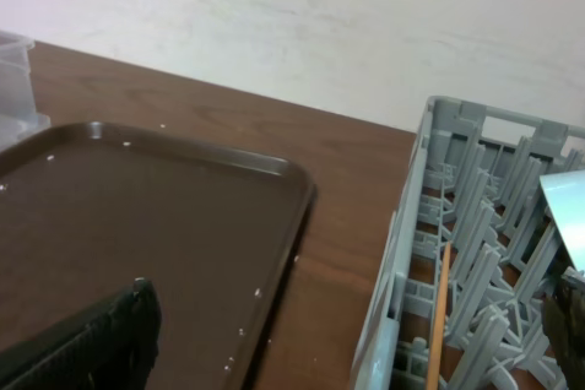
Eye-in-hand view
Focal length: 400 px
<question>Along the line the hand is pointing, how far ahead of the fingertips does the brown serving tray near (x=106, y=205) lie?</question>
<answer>0.247 m.</answer>
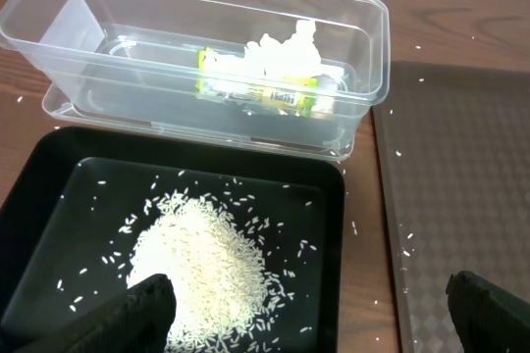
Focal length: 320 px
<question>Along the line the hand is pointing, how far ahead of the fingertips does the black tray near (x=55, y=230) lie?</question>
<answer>0.161 m.</answer>
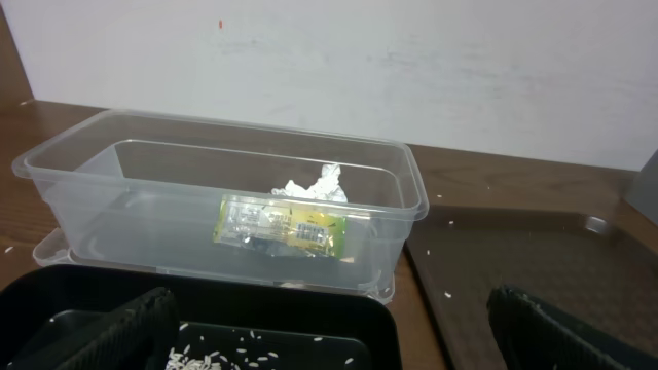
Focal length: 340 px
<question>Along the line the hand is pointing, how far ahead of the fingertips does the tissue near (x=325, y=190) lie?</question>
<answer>0.255 m.</answer>
